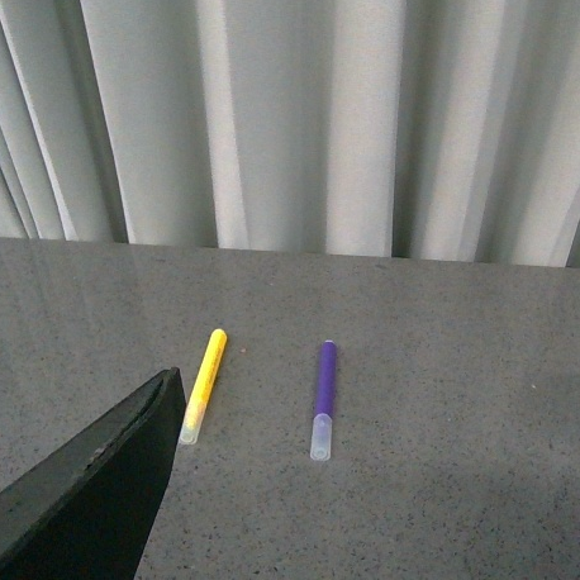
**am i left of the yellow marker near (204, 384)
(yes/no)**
No

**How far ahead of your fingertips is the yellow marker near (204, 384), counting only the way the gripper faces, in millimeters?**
256 mm

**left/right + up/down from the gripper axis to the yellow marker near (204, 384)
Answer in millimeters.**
122 mm to the left / 223 mm down

